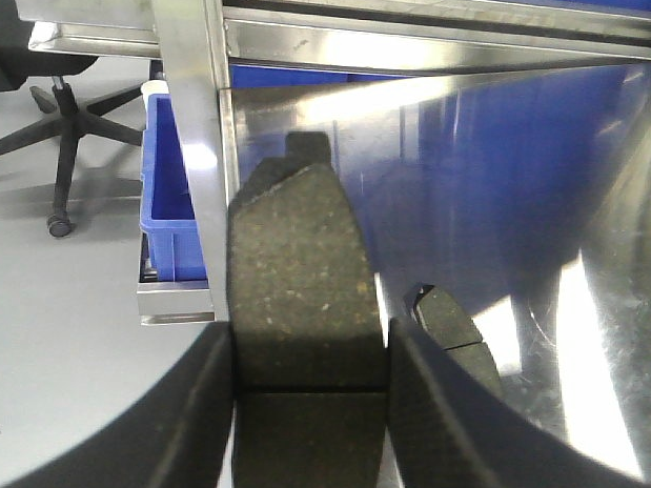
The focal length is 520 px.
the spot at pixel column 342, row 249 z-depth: 11.5 cm.
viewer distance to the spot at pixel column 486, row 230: 42.7 cm.
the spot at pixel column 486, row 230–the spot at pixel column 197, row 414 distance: 38.0 cm.
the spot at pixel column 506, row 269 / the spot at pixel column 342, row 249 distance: 31.6 cm.
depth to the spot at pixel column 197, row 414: 8.1 cm.
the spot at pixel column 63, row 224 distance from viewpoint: 133.2 cm.
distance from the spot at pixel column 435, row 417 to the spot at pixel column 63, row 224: 143.2 cm.
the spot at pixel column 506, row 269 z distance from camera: 40.1 cm.
